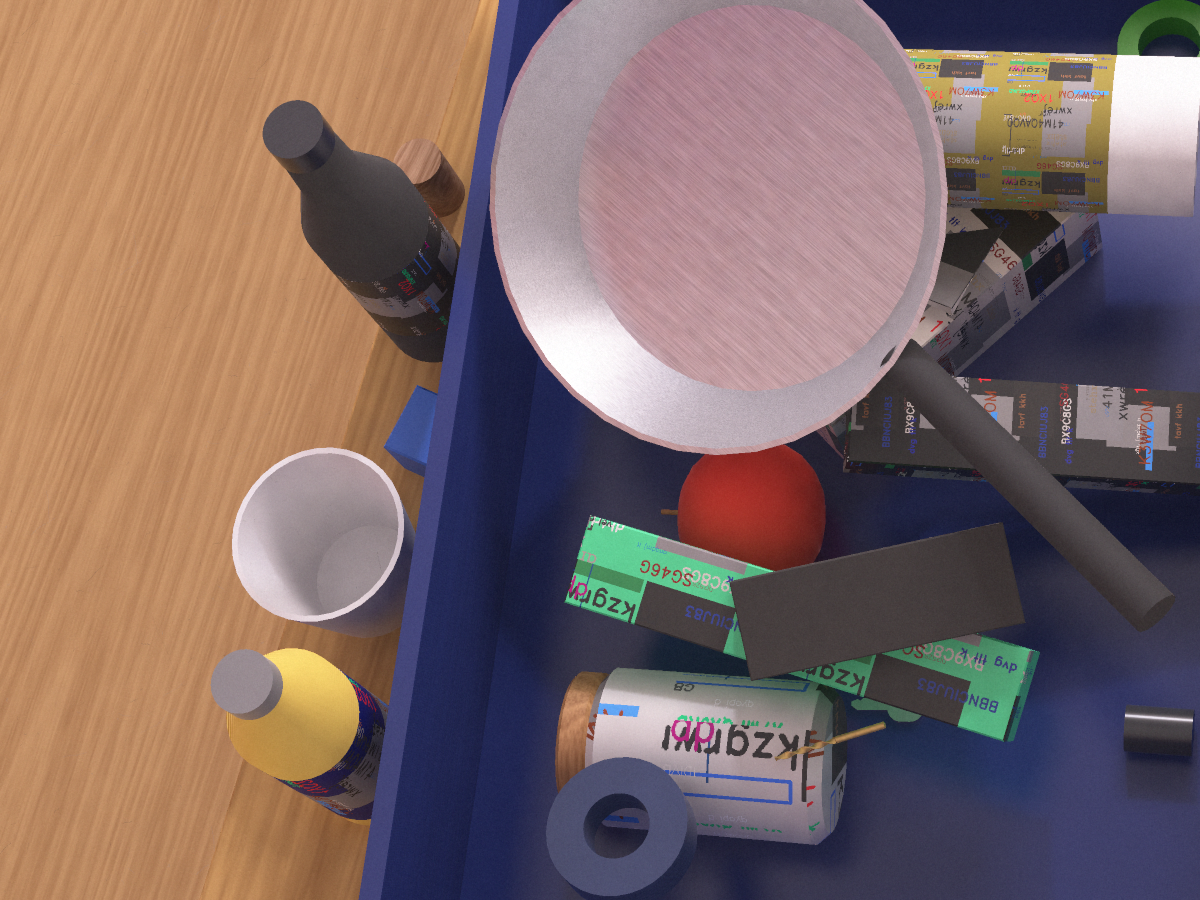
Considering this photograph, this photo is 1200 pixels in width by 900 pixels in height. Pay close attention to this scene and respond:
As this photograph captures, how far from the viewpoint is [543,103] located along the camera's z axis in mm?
1281

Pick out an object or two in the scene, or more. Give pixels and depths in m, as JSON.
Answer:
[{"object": "jar", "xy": [715, 747], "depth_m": 1.232}, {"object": "bottle", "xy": [304, 726], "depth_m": 1.210}]

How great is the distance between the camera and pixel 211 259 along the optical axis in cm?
253.7

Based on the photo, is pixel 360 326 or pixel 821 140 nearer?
pixel 821 140

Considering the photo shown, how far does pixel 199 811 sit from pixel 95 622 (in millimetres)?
216

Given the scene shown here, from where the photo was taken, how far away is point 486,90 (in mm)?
1331

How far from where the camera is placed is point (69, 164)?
2.613m

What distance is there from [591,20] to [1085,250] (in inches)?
11.15

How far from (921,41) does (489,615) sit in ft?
1.276

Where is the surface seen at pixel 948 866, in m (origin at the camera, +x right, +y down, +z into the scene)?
(0.169, 0.202, 1.265)

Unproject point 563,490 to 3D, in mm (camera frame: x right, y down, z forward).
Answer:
(-19, 21, 1377)

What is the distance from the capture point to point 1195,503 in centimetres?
129.3

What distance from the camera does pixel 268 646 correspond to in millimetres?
2391

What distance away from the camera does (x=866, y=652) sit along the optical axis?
119.1cm

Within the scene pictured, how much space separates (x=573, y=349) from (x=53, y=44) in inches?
60.08

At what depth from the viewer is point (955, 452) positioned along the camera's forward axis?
1241 millimetres

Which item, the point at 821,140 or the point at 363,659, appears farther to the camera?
the point at 363,659
